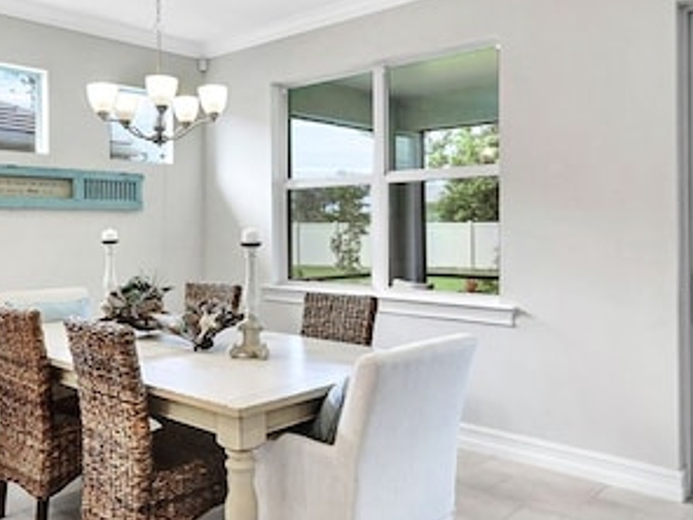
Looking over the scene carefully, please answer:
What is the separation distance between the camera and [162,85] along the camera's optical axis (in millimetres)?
3048

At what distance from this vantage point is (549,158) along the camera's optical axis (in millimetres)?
3748

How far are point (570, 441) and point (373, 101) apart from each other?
2.43 m

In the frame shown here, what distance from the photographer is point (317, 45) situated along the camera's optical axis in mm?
4794

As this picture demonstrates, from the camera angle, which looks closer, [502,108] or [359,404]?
[359,404]

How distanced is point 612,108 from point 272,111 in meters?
2.50

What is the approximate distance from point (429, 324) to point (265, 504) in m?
2.19

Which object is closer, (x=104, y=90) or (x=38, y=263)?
(x=104, y=90)

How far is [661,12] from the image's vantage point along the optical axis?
3349mm

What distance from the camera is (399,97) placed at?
4.60 meters

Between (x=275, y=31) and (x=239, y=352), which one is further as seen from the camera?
(x=275, y=31)

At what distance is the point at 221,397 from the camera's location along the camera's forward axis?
2194mm

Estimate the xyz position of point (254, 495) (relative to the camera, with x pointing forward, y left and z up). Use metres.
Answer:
(2.22, 0.30, -0.76)

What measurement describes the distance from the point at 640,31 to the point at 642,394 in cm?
176

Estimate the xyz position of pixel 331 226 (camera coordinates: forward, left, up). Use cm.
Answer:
(502, 12, 25)

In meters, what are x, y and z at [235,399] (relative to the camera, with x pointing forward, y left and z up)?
(2.17, 0.36, -0.44)

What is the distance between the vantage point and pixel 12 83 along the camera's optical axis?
4.47 metres

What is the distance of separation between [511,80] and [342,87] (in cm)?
140

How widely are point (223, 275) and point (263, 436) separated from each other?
3.34 metres

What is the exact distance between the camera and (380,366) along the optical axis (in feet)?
6.77

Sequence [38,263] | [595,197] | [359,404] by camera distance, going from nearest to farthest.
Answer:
[359,404]
[595,197]
[38,263]

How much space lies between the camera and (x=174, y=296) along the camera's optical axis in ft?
17.6

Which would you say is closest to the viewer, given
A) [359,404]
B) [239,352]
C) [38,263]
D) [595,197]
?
[359,404]
